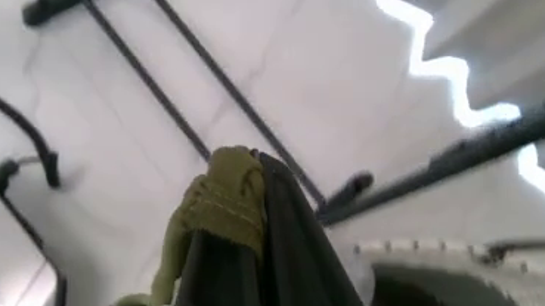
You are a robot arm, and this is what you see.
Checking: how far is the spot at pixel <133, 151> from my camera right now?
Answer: 98.0 cm
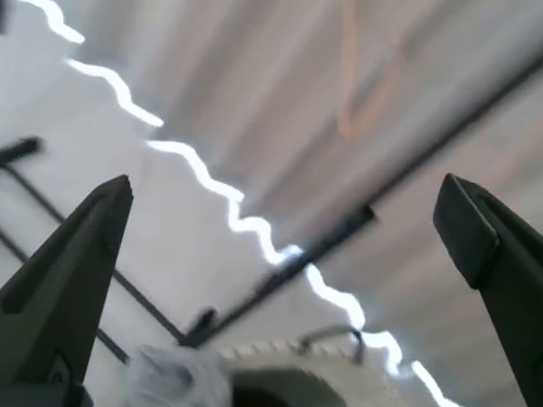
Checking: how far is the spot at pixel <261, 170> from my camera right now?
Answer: 140.7 cm
